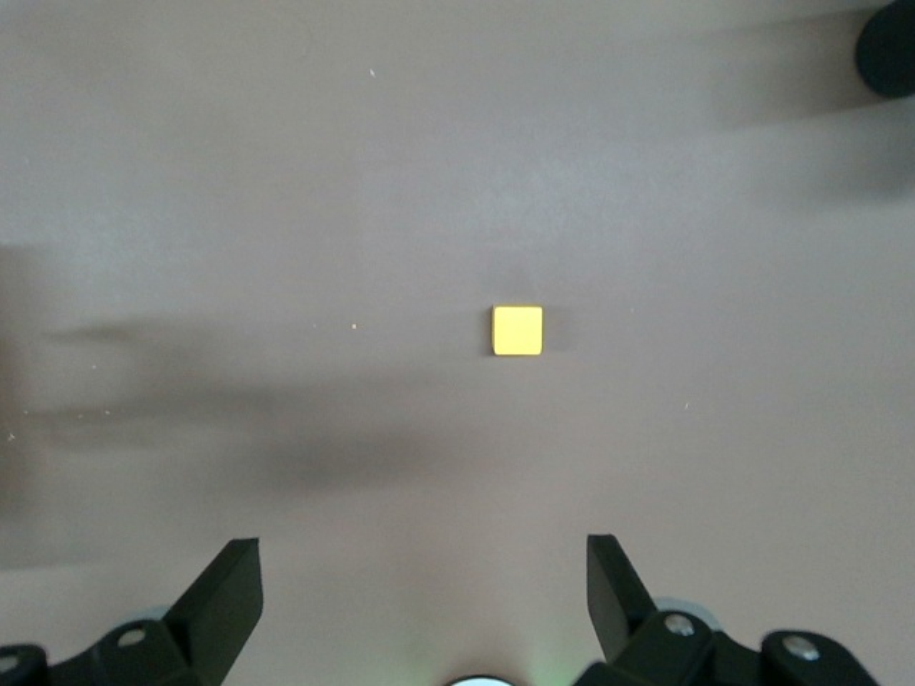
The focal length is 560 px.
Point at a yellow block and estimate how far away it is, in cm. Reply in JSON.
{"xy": [516, 322], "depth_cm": 58.8}
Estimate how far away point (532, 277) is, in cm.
61.9
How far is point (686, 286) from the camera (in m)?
0.62
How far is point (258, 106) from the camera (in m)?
0.60
